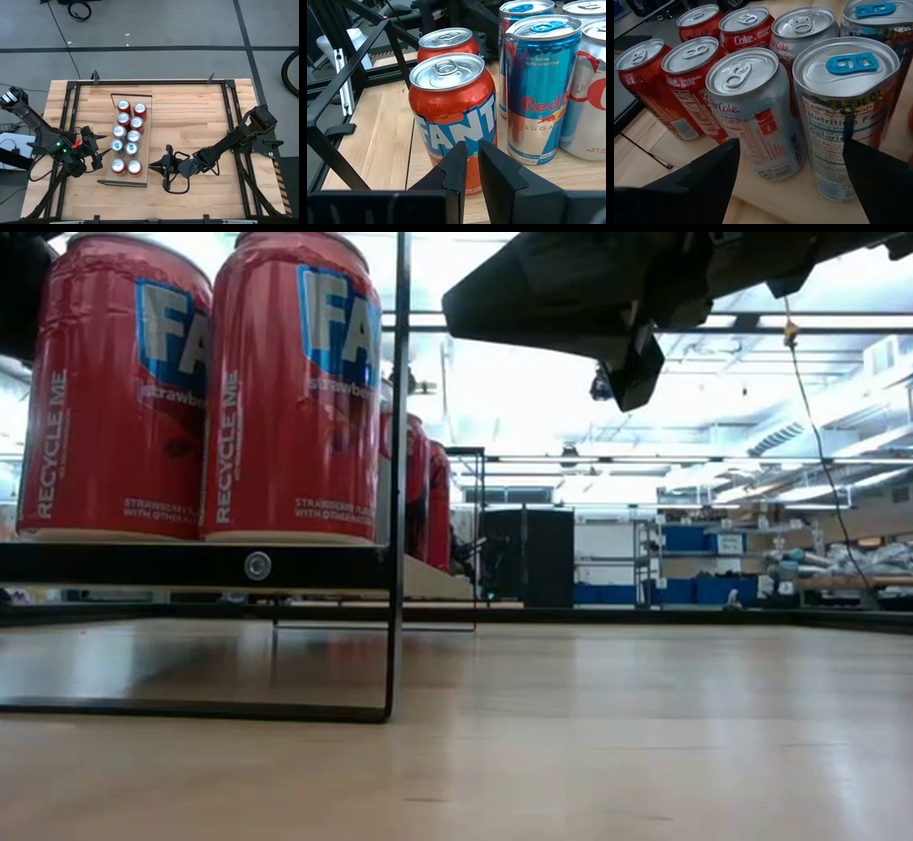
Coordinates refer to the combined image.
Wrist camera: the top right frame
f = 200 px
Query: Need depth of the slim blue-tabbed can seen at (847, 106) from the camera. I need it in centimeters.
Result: About 9.7 centimeters from the camera.
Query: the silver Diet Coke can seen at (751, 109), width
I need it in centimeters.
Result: That'd be about 5.8 centimeters.
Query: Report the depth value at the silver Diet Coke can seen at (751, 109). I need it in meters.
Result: About 0.135 meters.
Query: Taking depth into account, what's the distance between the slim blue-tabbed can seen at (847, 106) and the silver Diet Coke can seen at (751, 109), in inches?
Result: About 2.5 inches apart.
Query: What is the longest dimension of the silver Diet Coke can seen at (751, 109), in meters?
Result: I'd say 0.130 meters.
